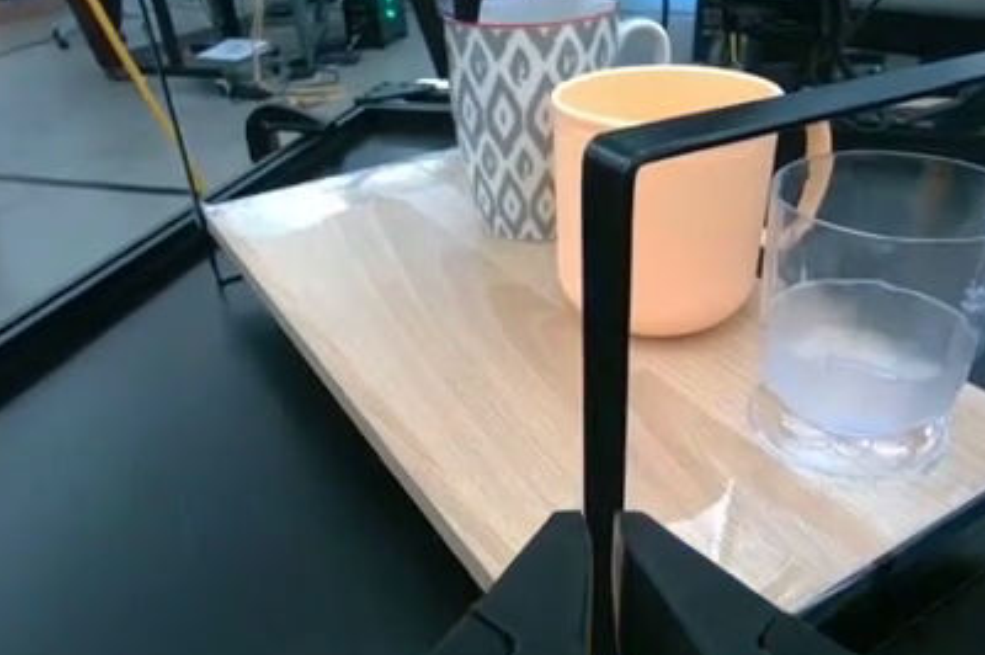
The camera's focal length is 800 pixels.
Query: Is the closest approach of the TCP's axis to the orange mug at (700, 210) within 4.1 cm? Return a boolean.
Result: False
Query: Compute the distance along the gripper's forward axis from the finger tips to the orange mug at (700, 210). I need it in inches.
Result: 7.9
